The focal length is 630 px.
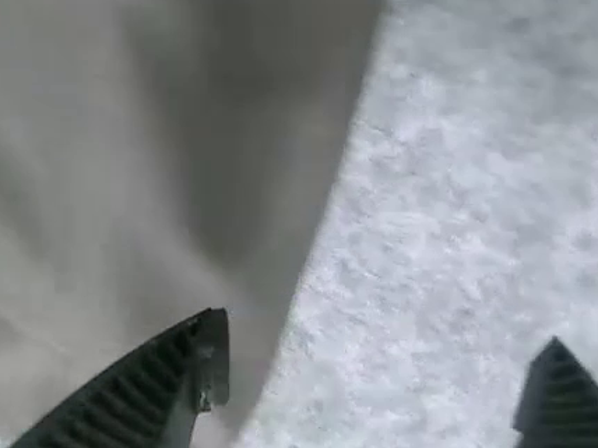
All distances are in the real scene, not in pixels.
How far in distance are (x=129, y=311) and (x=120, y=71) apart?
2.71 inches

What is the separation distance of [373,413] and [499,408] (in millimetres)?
39

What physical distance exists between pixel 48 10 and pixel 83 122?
2.6 centimetres

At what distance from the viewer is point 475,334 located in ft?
0.609

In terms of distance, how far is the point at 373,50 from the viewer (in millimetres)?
143

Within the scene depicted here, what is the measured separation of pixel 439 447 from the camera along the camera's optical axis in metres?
0.208

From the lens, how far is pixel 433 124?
153 millimetres

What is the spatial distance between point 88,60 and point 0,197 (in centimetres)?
4.5

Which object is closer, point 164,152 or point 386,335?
point 164,152

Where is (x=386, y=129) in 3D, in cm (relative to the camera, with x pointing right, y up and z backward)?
(2.1, 2.3, -15.2)

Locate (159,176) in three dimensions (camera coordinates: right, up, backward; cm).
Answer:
(-3.5, 1.2, -15.5)

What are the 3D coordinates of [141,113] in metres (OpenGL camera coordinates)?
(-0.037, 0.026, -0.147)

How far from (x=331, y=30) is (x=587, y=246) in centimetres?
9.2

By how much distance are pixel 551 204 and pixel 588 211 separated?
0.011 m

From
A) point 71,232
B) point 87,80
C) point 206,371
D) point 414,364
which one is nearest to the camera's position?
point 206,371

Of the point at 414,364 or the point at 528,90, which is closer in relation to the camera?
the point at 528,90

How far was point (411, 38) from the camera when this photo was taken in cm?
14.3

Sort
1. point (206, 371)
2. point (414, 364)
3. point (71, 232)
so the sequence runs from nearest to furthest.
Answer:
point (206, 371), point (71, 232), point (414, 364)

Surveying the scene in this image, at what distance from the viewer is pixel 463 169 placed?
159 millimetres

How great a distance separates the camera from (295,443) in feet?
0.667

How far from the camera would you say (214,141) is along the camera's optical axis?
151 millimetres

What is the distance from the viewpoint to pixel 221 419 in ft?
0.644

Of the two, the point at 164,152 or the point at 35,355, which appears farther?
the point at 35,355
